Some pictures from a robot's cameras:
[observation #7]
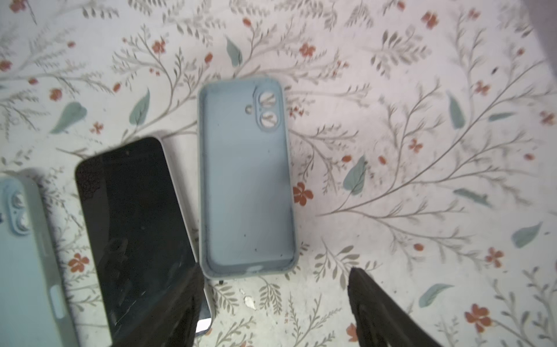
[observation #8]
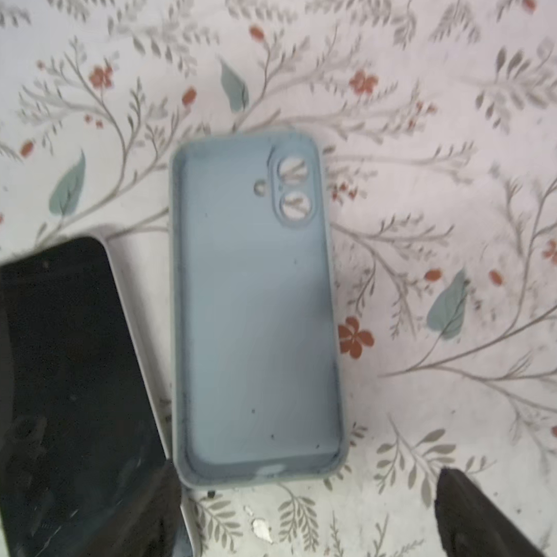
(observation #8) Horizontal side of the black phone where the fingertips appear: right
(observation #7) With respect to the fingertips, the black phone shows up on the left side of the frame.
